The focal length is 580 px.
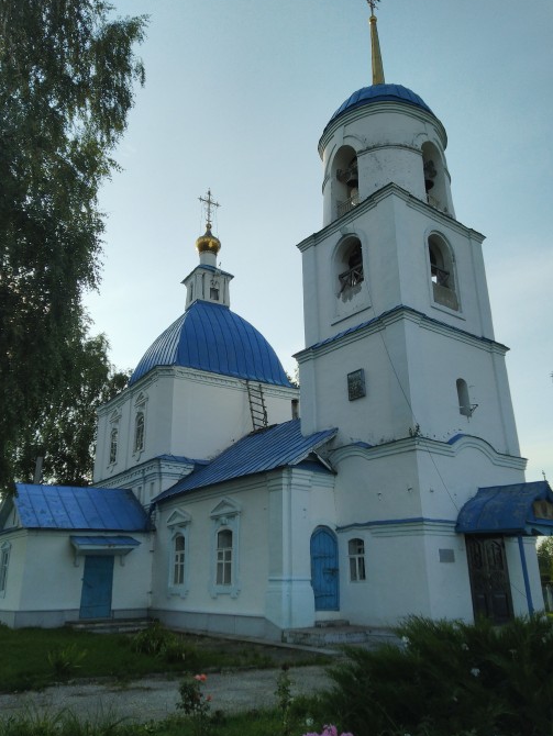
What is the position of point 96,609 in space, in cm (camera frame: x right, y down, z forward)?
(-526, 705, 1719)

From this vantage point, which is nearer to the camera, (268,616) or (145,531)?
(268,616)

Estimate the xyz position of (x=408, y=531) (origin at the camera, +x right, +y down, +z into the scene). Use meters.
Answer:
(2.68, 3.32, 11.87)

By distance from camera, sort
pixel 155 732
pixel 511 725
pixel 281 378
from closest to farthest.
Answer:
pixel 511 725
pixel 155 732
pixel 281 378

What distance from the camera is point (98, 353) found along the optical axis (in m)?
29.6

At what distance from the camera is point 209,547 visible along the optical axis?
15.6 meters

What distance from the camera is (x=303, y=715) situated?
5.51m

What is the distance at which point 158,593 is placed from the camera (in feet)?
58.3

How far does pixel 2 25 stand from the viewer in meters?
8.93

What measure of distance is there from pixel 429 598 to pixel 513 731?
7.96 m

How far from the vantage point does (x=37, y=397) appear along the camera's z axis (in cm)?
912

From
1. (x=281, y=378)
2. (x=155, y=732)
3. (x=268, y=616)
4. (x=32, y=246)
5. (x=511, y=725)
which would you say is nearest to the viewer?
(x=511, y=725)

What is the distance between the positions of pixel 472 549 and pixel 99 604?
11035 millimetres

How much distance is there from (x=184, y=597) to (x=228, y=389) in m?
7.95

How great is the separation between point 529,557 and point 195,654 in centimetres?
805

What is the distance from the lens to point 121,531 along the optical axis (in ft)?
60.2

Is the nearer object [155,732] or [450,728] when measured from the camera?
[450,728]

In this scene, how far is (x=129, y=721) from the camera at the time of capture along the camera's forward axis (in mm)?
5581

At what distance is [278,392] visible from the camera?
23234mm

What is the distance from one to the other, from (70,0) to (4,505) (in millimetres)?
15399

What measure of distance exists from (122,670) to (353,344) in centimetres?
883

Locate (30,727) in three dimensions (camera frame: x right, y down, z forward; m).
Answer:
(-1.82, 2.66, 4.37)

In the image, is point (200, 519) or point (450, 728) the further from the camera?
point (200, 519)
